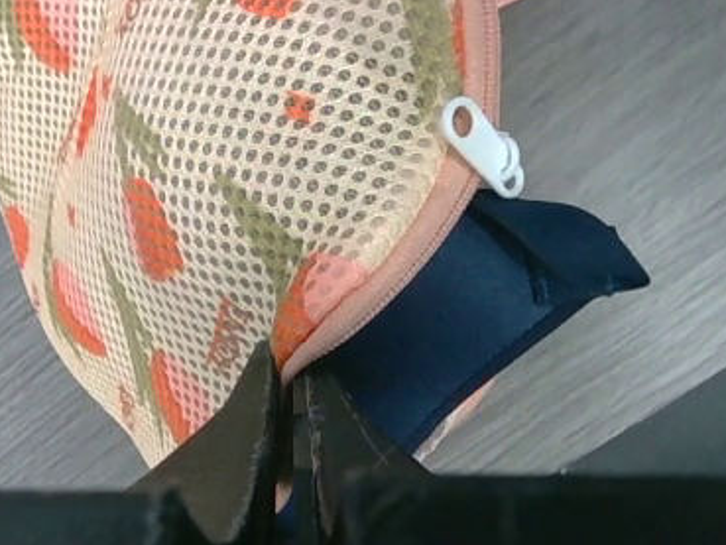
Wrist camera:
How far back from the lens is the surface at <443, 8>?
A. 13.3 cm
B. 29.2 cm
A
Distance of the surface at <624, 420> relative to the surface at <396, 425>?
A. 11.3 cm
B. 2.1 cm
C. 6.5 cm
D. 3.7 cm
A
Can you tell how far the surface at <624, 420> is from the camera?
A. 23.4 cm
B. 14.6 cm
A
Does the surface at <597, 329> fall at a range of less than 60 cm from the camera?
A. No
B. Yes
B
How far away from the viewer does the surface at <136, 65> sit?
A. 2.4 cm
B. 15.2 cm
C. 4.5 cm
D. 8.3 cm
B
What is the distance between the surface at <136, 65> and the surface at <654, 142>, measured point to point?
A. 25.7 cm
B. 15.1 cm
B
When you look at this photo, can you tell me which of the two, the surface at <628, 103> or the surface at <396, 425>, is positioned farther away from the camera that took it?
A. the surface at <396, 425>
B. the surface at <628, 103>
B
